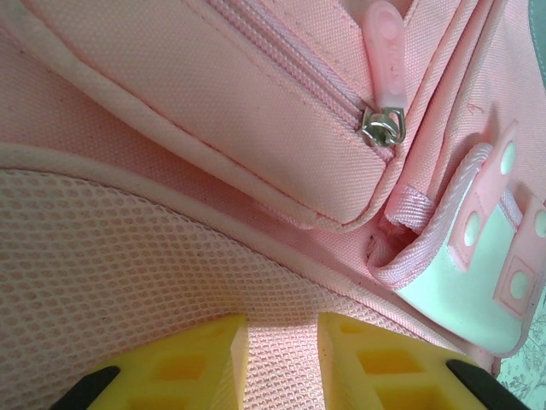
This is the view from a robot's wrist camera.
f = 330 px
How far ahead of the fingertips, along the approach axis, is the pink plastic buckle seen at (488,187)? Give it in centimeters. 4.9 centimeters
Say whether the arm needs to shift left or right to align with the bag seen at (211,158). left
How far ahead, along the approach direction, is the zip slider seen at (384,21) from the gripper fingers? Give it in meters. 0.038 meters
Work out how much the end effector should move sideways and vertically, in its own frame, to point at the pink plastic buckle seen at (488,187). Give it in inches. right: 3.2 inches, then up: 0.9 inches
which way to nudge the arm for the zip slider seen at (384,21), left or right right
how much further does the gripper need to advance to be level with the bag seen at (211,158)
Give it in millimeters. 7 millimeters
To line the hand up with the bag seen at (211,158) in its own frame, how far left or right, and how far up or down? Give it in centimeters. left: 1.7 centimeters, then up: 4.7 centimeters
